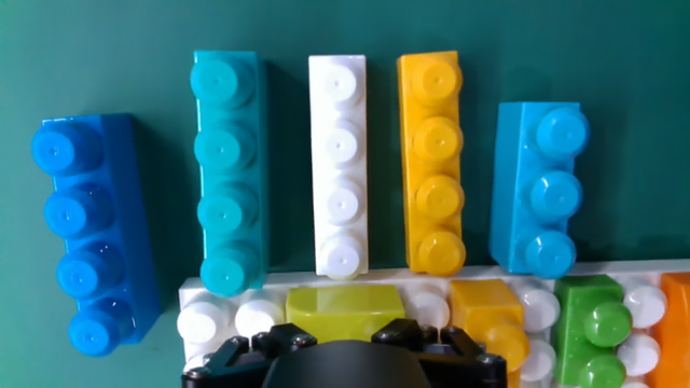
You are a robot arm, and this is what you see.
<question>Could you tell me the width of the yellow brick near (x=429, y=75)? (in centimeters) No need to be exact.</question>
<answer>3</answer>
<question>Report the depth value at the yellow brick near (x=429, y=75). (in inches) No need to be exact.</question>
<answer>10</answer>
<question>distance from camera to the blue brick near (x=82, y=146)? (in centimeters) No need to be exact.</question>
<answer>24</answer>
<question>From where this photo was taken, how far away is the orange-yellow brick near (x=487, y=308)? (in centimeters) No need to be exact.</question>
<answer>25</answer>
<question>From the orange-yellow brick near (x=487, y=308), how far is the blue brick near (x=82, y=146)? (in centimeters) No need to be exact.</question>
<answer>22</answer>
